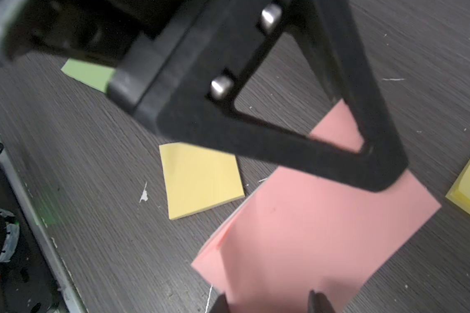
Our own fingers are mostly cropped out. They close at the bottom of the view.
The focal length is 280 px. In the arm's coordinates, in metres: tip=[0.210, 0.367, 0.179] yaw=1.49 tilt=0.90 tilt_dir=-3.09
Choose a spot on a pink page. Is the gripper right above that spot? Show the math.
Pink page: pixel (313, 232)
Spot straight below the gripper: (277, 305)
Error right in the image ~ 0.014 m
Error up in the image ~ 0.021 m
Image right, in the arm's axes = (cos(yaw), sin(yaw)) = (cos(1.49), sin(1.49)) = (0.081, 0.997)
Image up, in the arm's axes = (-sin(yaw), cos(yaw)) = (-0.997, 0.081)
Move = error right * image right + error up * image up = 0.014 * (0.081, 0.997) + 0.021 * (-0.997, 0.081) = (-0.020, 0.016) m
Goal = tip + move = (0.210, 0.367) + (-0.020, 0.016) = (0.190, 0.383) m
Length of the move = sqrt((-0.020)**2 + 0.016**2) = 0.026 m
Lined up (within 0.02 m)? 0.026 >= 0.02, so no
